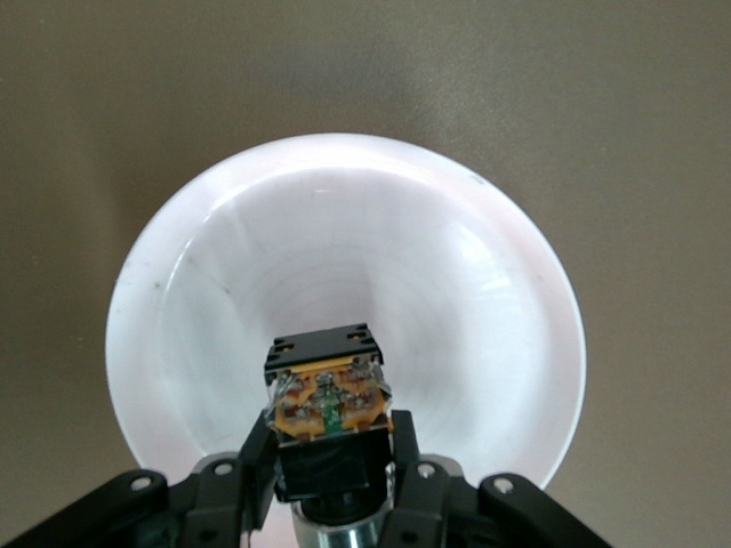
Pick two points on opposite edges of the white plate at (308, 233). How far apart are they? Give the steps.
True size ≈ 17.5 cm
Edges: (111, 306), (578, 311)
Size in the image = sqrt((578 - 111)^2 + (311 - 306)^2) = 467 px
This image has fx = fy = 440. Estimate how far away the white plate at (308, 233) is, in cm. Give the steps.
Distance from the camera = focal length * true size / size in the image = 440 * 17.5 / 467 = 16.5 cm
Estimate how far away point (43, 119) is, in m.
0.170
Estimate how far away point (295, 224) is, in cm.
17.0
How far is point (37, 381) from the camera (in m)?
0.197
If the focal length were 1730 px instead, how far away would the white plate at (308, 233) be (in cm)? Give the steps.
Distance from the camera = focal length * true size / size in the image = 1730 * 17.5 / 467 = 64.8 cm
